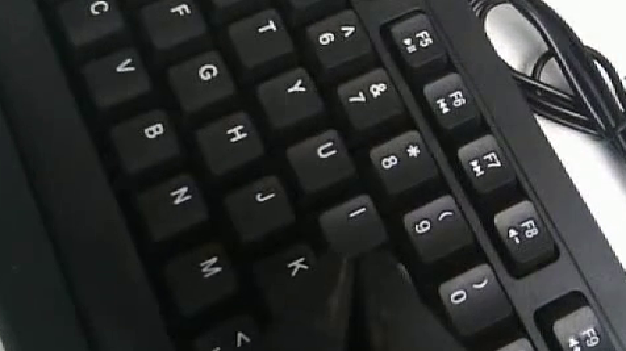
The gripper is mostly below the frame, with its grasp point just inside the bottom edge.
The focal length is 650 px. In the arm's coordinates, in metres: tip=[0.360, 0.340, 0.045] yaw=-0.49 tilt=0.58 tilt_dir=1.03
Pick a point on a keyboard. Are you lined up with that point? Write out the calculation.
Keyboard: pixel (179, 100)
Where the gripper would land: (346, 326)
Gap right in the image ≈ -0.043 m
Gap up in the image ≈ 0.055 m
Image right, in the arm's axes = (cos(yaw), sin(yaw)) = (cos(-0.49), sin(-0.49)) = (0.882, -0.471)
Image up, in the arm's axes = (-sin(yaw), cos(yaw)) = (0.471, 0.882)
Move = gap right × image right + gap up × image up = -0.043 × (0.882, -0.471) + 0.055 × (0.471, 0.882) = (-0.012, 0.069) m
New position = tip + move = (0.360, 0.340) + (-0.012, 0.069) = (0.348, 0.409) m
Length of the move = √((-0.012)² + 0.069²) = 0.070 m
Lined up (within 0.02 m)? 0.070 ≥ 0.02, so no
